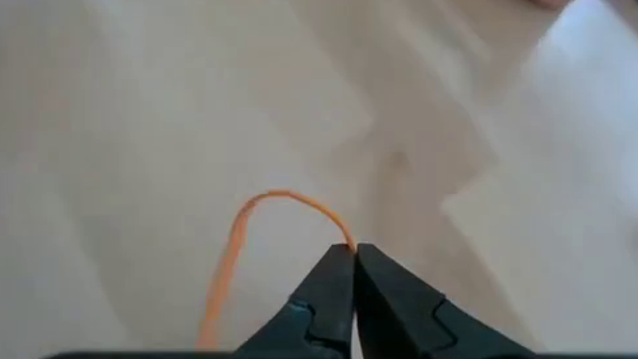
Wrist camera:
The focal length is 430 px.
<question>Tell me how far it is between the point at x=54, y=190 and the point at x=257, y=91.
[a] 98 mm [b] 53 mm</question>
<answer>a</answer>
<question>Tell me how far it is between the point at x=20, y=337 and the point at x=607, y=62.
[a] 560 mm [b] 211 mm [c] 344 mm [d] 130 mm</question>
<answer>c</answer>
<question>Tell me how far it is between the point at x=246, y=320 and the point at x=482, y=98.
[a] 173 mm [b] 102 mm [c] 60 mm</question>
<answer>a</answer>
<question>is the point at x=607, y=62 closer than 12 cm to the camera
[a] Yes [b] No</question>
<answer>b</answer>
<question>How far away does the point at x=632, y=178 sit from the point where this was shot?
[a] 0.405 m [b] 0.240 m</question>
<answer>b</answer>
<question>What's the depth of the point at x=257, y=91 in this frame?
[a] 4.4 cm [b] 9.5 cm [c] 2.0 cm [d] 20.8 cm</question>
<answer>d</answer>
